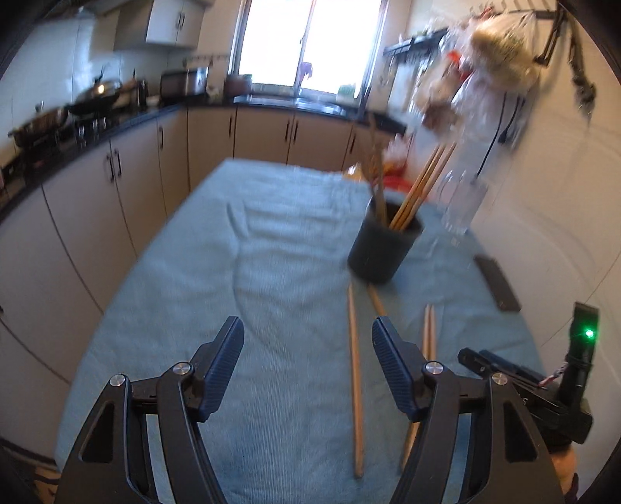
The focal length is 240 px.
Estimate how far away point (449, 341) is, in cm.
27.7
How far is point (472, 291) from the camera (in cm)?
37.0
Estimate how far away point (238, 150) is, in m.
1.43
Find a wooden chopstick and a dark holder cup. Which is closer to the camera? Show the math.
Wooden chopstick: at (356, 387), depth ~ 21.6 cm
Dark holder cup: at (380, 249), depth ~ 29.7 cm
Comparison: 21.6 < 29.7
Closer to the camera: wooden chopstick
